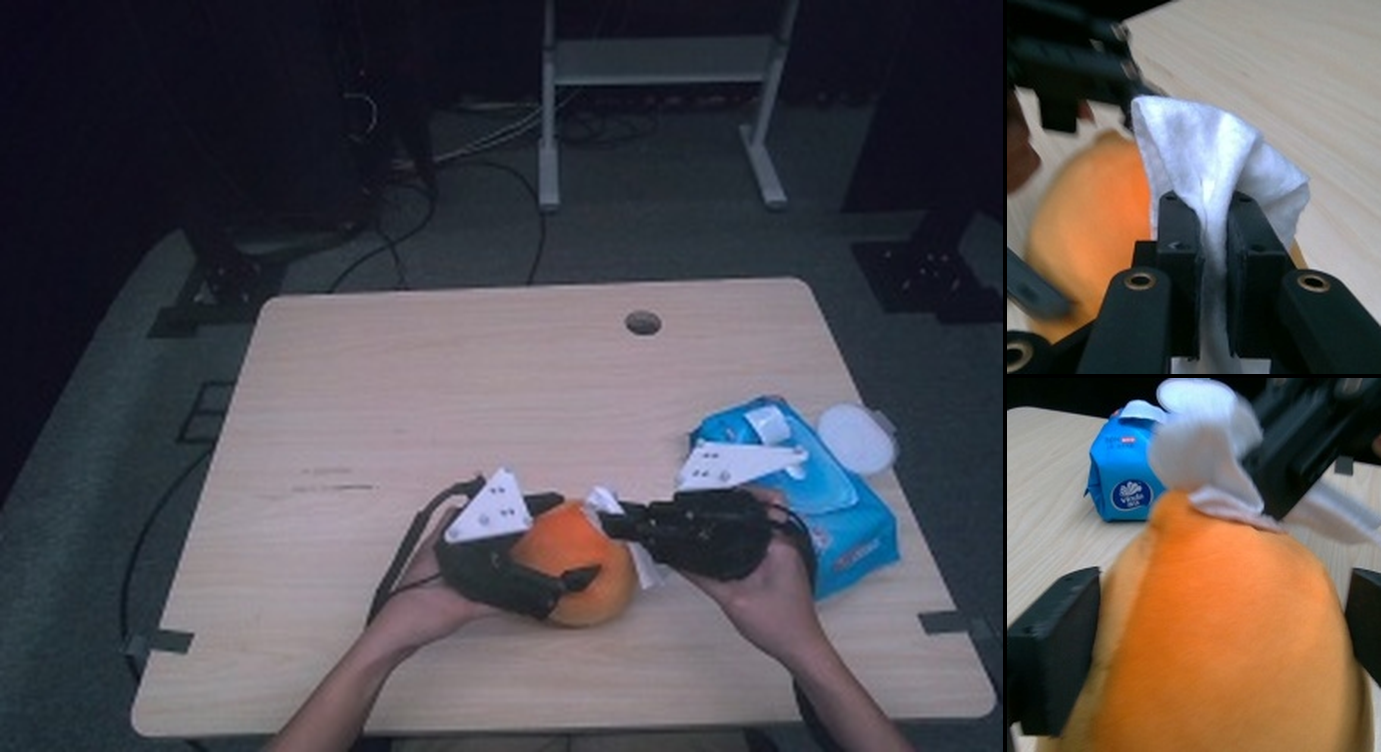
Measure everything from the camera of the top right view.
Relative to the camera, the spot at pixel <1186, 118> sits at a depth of 4.5in.
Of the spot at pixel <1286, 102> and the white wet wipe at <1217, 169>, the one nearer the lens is the white wet wipe at <1217, 169>.
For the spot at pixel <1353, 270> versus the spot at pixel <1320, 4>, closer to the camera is the spot at pixel <1353, 270>.
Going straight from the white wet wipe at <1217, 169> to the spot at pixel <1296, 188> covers 1.3in.
